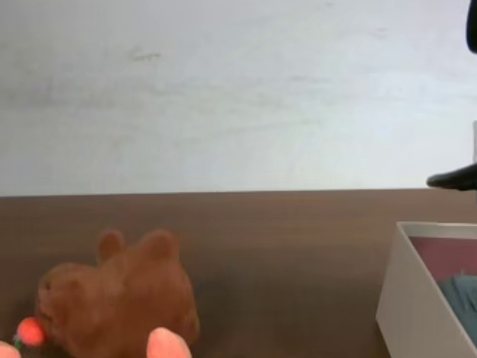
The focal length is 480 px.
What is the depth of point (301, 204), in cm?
60.1
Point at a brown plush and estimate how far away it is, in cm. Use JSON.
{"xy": [110, 301], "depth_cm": 32.3}
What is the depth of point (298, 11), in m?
0.534
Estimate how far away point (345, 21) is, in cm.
54.4
